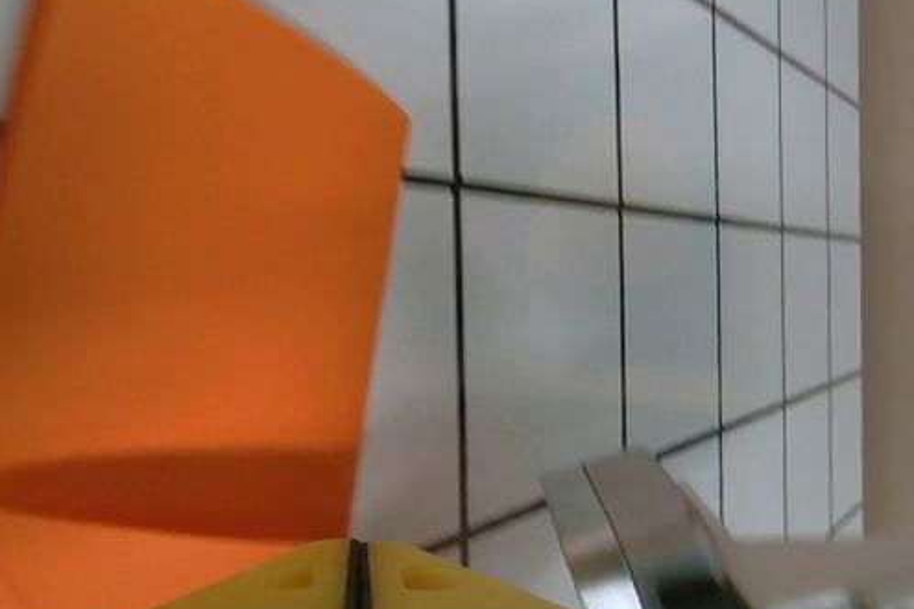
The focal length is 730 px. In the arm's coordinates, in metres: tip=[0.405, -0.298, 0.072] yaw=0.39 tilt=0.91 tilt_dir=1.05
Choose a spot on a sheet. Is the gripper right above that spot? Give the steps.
Sheet: at (189, 285)
Spot straight below the gripper: (125, 500)
Offset right in the image ≈ 0.014 m
Offset up in the image ≈ 0.041 m
Image right, in the arm's axes = (cos(yaw), sin(yaw)) = (cos(0.39), sin(0.39)) = (0.925, 0.380)
Image up, in the arm's axes = (-sin(yaw), cos(yaw)) = (-0.380, 0.925)
Move = offset right × image right + offset up × image up = 0.014 × (0.925, 0.380) + 0.041 × (-0.380, 0.925) = (-0.003, 0.043) m
New position = tip + move = (0.405, -0.298) + (-0.003, 0.043) = (0.402, -0.255) m
Length of the move = √((-0.003)² + 0.043²) = 0.043 m
Lined up (within 0.02 m)? 0.043 ≥ 0.02, so no
